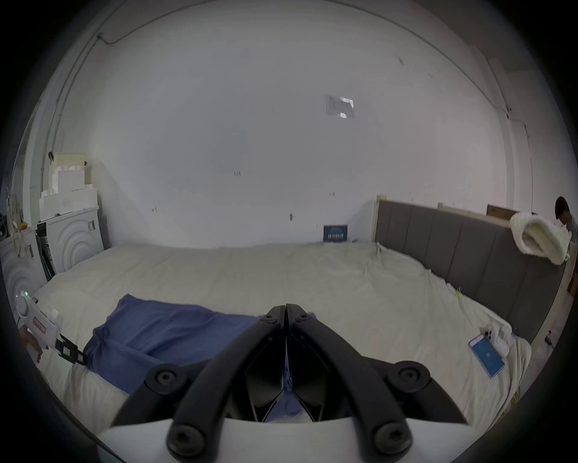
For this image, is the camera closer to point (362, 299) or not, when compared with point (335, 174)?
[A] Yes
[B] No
A
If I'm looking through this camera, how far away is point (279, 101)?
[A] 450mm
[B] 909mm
B
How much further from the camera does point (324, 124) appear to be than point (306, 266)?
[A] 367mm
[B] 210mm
B
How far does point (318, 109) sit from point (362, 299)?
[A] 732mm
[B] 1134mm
B
